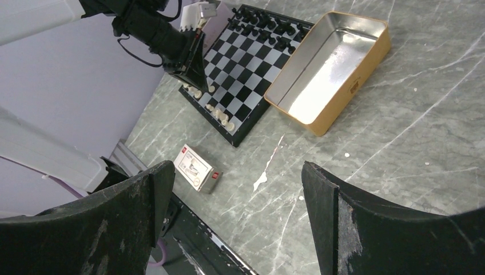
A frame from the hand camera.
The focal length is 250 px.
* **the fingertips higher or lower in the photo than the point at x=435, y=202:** higher
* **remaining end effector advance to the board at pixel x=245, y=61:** 40.0 cm
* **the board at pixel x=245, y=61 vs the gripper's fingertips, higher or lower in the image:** higher
